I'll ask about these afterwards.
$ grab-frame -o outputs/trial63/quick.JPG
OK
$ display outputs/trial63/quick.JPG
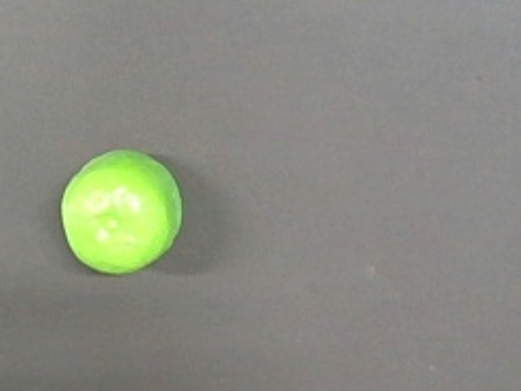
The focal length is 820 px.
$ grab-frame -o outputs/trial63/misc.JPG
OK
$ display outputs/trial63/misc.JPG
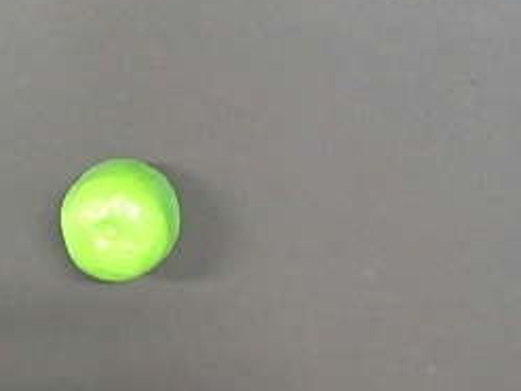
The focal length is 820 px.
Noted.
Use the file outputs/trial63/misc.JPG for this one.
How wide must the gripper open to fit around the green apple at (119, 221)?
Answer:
7.6 centimetres
